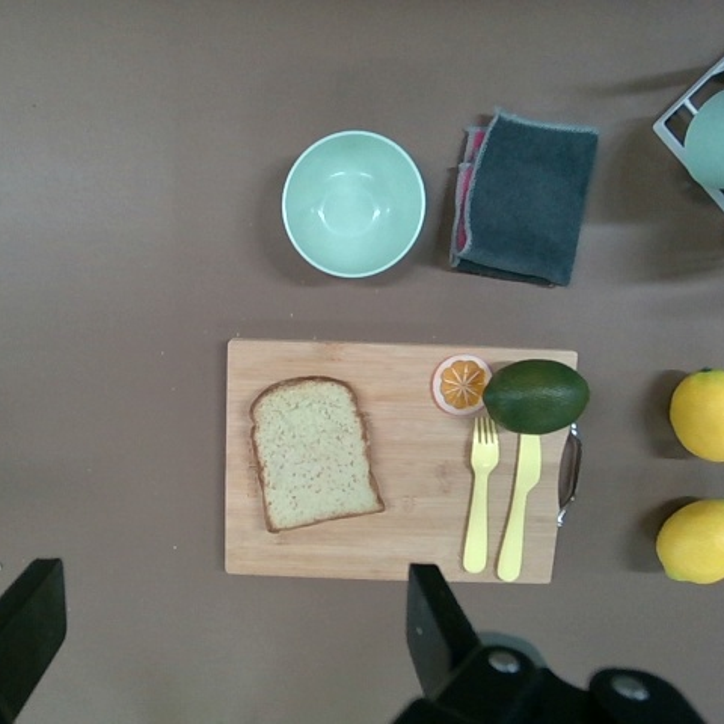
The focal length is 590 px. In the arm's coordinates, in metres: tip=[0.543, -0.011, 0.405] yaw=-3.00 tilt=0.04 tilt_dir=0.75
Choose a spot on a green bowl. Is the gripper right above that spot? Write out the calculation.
Green bowl: at (355, 204)
Going straight down, the gripper lands at: (277, 369)
Offset right in the picture ≈ 0.071 m
Offset up in the picture ≈ 0.151 m
Picture right, in the arm's axes = (cos(yaw), sin(yaw)) = (cos(-3.00), sin(-3.00)) = (-0.990, -0.141)
Picture up, in the arm's axes = (-sin(yaw), cos(yaw)) = (0.141, -0.990)
Move = offset right × picture right + offset up × picture up = 0.071 × (-0.990, -0.141) + 0.151 × (0.141, -0.990) = (-0.049, -0.160) m
Target = tip + move = (0.543, -0.011) + (-0.049, -0.160) = (0.494, -0.171) m
Distance to move = √((-0.049)² + (-0.160)²) = 0.167 m
Lined up (within 0.02 m)? 0.167 ≥ 0.02, so no
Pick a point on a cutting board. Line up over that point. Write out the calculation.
Cutting board: at (418, 444)
Going straight down, the gripper lands at: (277, 369)
Offset right in the picture ≈ 0.134 m
Offset up in the picture ≈ -0.074 m
Picture right, in the arm's axes = (cos(yaw), sin(yaw)) = (cos(-3.00), sin(-3.00)) = (-0.990, -0.141)
Picture up, in the arm's axes = (-sin(yaw), cos(yaw)) = (0.141, -0.990)
Move = offset right × picture right + offset up × picture up = 0.134 × (-0.990, -0.141) + (-0.074) × (0.141, -0.990) = (-0.143, 0.054) m
Target = tip + move = (0.543, -0.011) + (-0.143, 0.054) = (0.400, 0.043) m
Distance to move = √((-0.143)² + 0.054²) = 0.153 m
Lined up before moving (within 0.02 m)? 0.153 ≥ 0.02, so no
